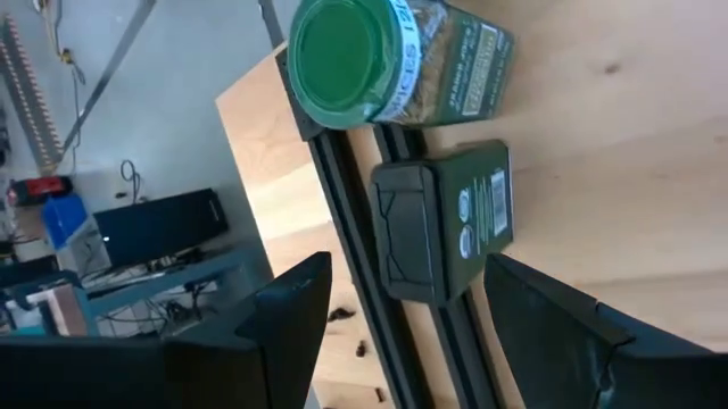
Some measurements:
Quick one: depth of the dark tin at (447, 222) in millimetres? Answer in JSON.
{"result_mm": 141}
Which of these is closer to the viewer: the spot at pixel (524, 353) or the spot at pixel (390, 247)? Answer in JSON.
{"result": "spot at pixel (524, 353)"}
For the spot at pixel (580, 233) and the spot at pixel (664, 56), which is farther from the camera? Answer in JSON.
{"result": "spot at pixel (580, 233)"}
Could you work out the distance between the spot at pixel (562, 170) and the dark tin at (447, 222) in millimetres? Answer in JSON.
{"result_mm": 80}
Tell me the distance between the camera and the spot at pixel (69, 198). Report lengths in millimetres. Answer in JSON.
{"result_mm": 3328}
Tell me the distance from the viewpoint to the spot at pixel (237, 360). Report lengths in millimetres. Answer in JSON.
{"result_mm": 49}
Depth reading at the spot at pixel (562, 170) in millimetres? Answer in JSON.
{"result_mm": 181}
What's the distance between the spot at pixel (237, 360) and the spot at pixel (664, 56) in millimetres? Answer in JSON.
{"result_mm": 189}
